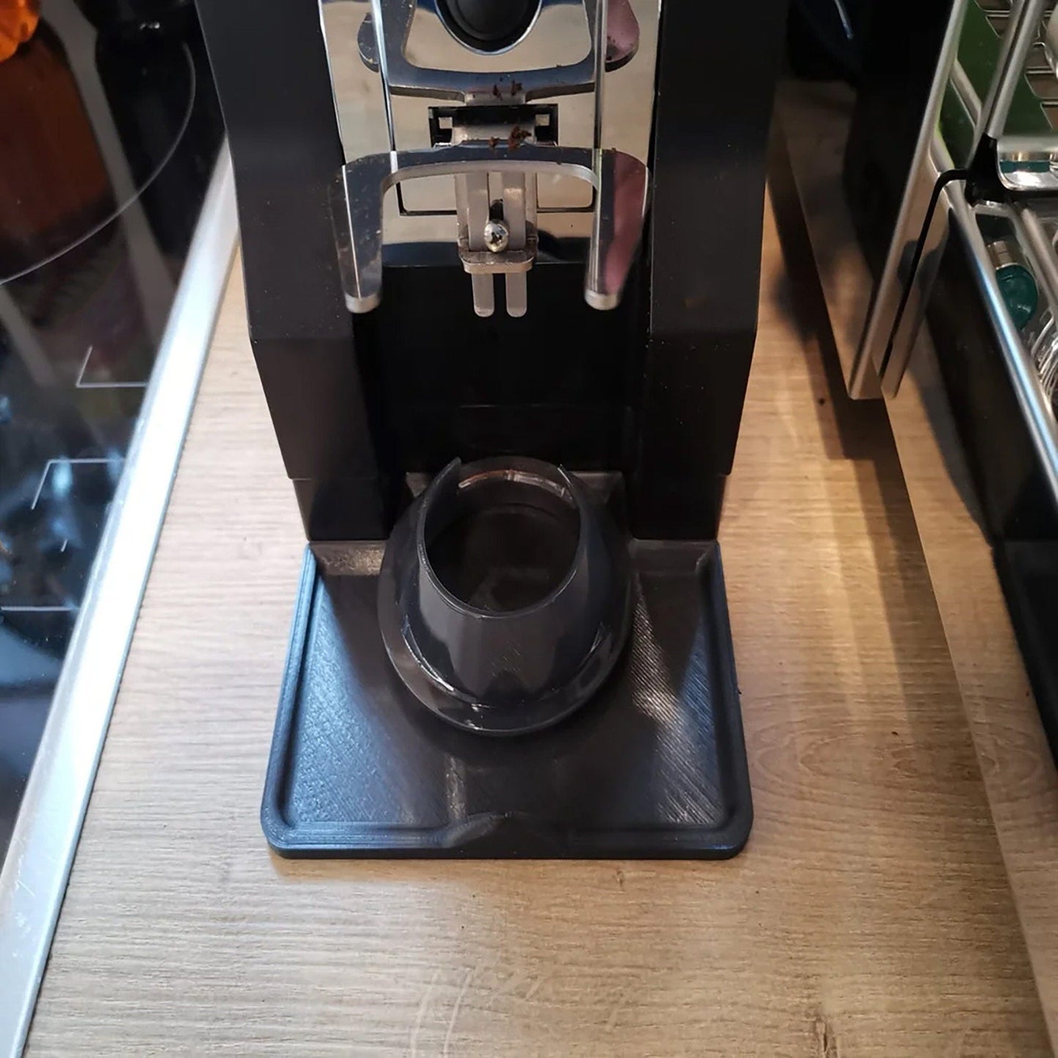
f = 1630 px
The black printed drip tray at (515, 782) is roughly 0.122 metres across.
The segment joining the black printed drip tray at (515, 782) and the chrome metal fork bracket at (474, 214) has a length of 0.146 metres.
